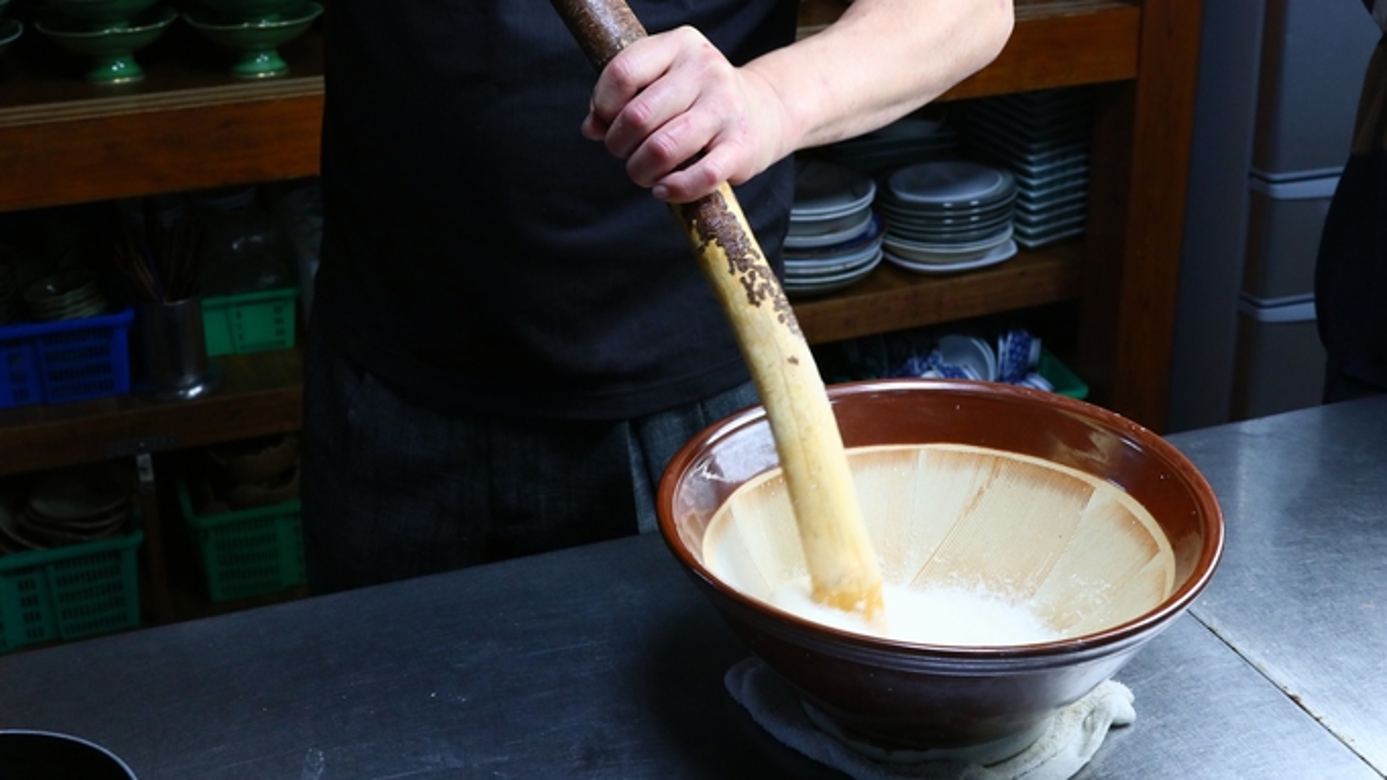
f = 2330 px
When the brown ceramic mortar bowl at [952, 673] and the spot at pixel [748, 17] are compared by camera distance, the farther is the spot at pixel [748, 17].
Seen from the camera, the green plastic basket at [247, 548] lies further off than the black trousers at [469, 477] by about 0.88 m.
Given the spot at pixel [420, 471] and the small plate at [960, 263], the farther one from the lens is the small plate at [960, 263].
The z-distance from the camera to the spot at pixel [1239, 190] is 2.75 m.
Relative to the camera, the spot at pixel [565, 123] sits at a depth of 1.75 m.
